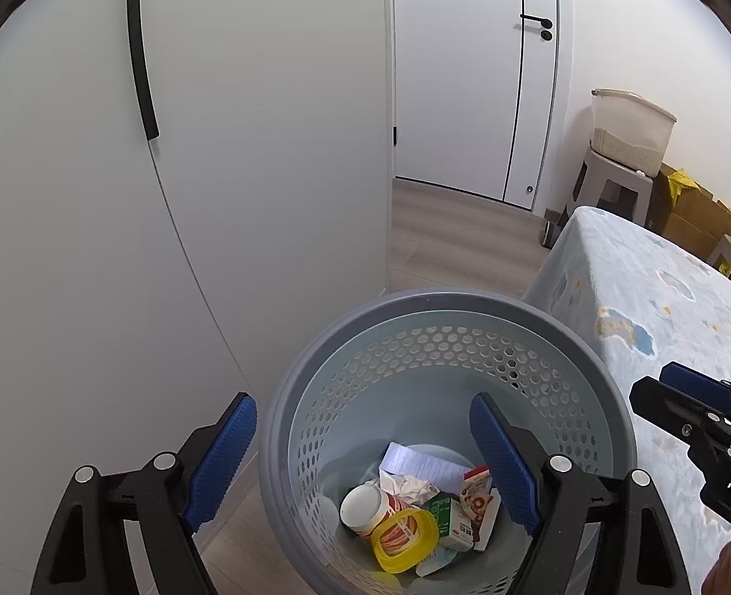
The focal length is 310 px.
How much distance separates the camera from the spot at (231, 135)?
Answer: Approx. 29.9 cm.
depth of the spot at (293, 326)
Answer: Approx. 54.9 cm.
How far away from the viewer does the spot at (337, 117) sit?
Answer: Approx. 45.2 cm.
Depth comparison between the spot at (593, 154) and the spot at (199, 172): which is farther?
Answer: The spot at (593, 154).
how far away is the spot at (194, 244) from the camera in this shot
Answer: Approx. 31.1 cm.
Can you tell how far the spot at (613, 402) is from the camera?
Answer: Approx. 17.0 cm.
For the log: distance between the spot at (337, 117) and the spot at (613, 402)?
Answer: Approx. 52.2 cm.
